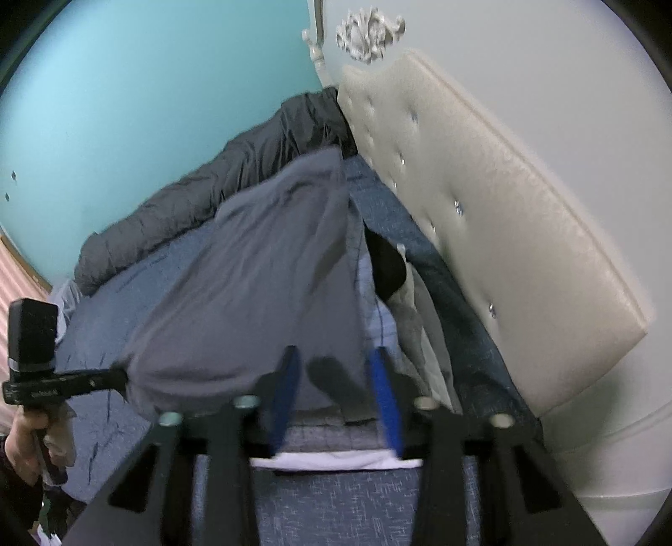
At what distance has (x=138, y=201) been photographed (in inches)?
43.02

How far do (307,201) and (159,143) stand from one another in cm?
128.4

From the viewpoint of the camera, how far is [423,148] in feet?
1.000

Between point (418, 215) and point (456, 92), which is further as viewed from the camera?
point (418, 215)

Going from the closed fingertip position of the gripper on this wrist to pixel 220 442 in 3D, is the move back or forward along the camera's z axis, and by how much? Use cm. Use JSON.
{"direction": "back", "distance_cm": 7.4}

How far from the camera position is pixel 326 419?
0.182 m

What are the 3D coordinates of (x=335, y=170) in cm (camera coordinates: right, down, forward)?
(-0.1, -11.7, 23.8)

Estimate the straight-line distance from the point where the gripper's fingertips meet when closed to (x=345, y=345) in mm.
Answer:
12

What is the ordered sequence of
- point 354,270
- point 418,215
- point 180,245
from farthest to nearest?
point 180,245 > point 418,215 > point 354,270

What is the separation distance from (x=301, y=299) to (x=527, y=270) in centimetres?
19.4

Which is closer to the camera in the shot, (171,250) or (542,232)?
(542,232)

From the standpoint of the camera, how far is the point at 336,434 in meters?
0.187

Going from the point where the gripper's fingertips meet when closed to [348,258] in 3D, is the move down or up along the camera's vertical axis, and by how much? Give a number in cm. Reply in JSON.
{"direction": "up", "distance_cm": 5.8}

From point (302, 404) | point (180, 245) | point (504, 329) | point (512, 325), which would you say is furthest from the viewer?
point (180, 245)

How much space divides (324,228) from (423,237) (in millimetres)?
318

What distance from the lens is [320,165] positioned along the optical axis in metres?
0.241

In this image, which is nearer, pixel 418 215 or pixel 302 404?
pixel 302 404

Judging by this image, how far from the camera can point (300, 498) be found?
0.259 metres

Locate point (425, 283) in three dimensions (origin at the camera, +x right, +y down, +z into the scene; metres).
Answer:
(0.142, -0.009, 0.395)

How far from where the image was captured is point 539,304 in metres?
0.178

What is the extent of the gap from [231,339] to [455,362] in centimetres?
27.5

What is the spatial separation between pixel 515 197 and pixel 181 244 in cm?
112.5

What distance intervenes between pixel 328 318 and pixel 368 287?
34mm

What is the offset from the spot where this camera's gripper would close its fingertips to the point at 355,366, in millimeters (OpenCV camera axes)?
(9, 4, 4)

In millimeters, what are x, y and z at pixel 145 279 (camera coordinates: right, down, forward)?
(-801, -40, 876)

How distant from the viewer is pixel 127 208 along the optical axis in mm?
1099

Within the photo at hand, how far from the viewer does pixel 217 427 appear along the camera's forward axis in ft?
0.201
